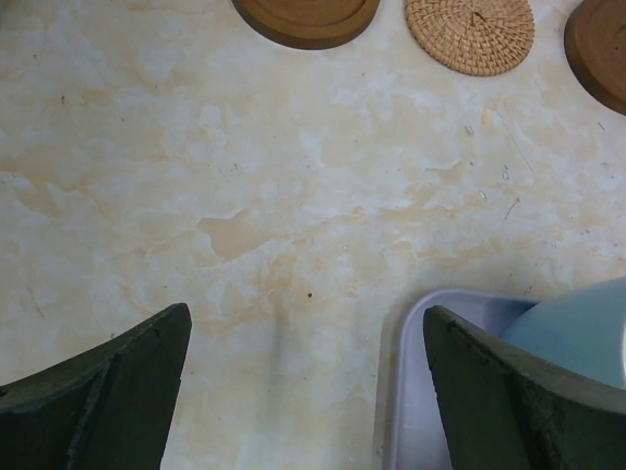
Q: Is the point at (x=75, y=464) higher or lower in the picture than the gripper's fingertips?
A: The point at (x=75, y=464) is lower in the picture.
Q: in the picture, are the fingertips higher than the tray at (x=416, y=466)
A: Yes.
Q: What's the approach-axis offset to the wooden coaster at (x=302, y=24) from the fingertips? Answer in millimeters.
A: Ignoring sideways offset, the wooden coaster at (x=302, y=24) is ahead of the fingertips along the gripper's pointing direction by 223 millimeters.
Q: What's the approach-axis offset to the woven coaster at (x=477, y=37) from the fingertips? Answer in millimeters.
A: Ignoring sideways offset, the woven coaster at (x=477, y=37) is ahead of the fingertips along the gripper's pointing direction by 240 millimeters.
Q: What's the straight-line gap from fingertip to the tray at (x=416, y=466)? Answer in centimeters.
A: The straight-line distance between the gripper tips and the tray at (x=416, y=466) is 14.3 centimeters.
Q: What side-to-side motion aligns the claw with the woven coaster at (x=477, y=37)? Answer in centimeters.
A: The sideways correction needed to align the end effector with the woven coaster at (x=477, y=37) is 12.1 centimeters to the right.
